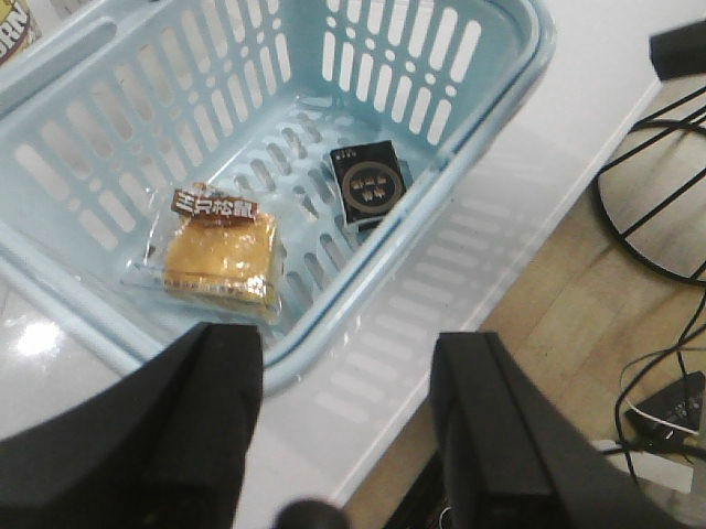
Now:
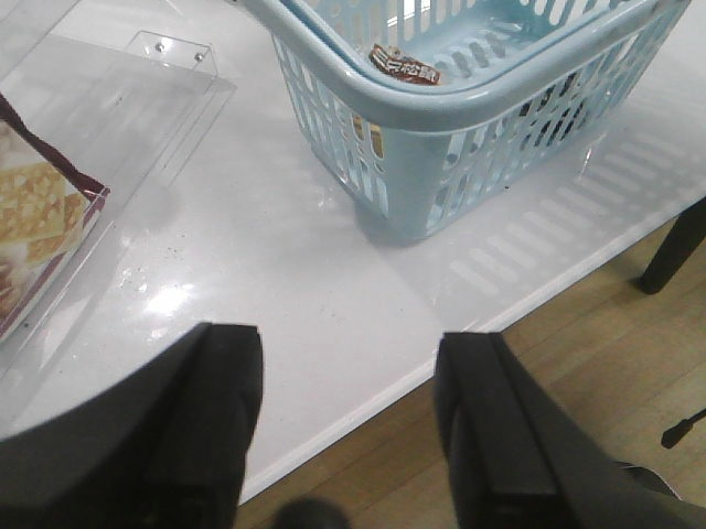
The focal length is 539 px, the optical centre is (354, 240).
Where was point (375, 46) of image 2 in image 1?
[176, 191]
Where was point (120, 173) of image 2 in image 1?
out of view
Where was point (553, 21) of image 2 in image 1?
[361, 97]
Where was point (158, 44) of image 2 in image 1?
out of view
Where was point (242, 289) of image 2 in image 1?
hidden
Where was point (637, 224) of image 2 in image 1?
[479, 302]
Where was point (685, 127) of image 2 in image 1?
[503, 182]
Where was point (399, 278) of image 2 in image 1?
[268, 432]
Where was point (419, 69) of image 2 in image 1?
[233, 206]
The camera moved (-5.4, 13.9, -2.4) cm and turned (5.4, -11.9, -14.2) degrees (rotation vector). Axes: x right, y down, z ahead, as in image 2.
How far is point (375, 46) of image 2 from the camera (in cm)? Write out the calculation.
In image 1: (176, 191)
Lens distortion: small
With the camera's turn undone = (176, 191) rotated by (-5.4, 11.9, 14.2) degrees = (304, 216)
Disparity in y = 216 - 46 = 170 px
Pixels from centre = 216 - 240 = -24 px
Depth = (focal length * move down - pixels from centre * move ahead) / disparity = (539 * 13.9 - (-24) * (-2.4)) / 170 = (7492.1 - 57.6) / 170 = 7434.5 / 170 = 43.7 cm
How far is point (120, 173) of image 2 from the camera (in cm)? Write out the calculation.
In image 1: out of view, so can't triangulate
Depth ~ 47.8 cm
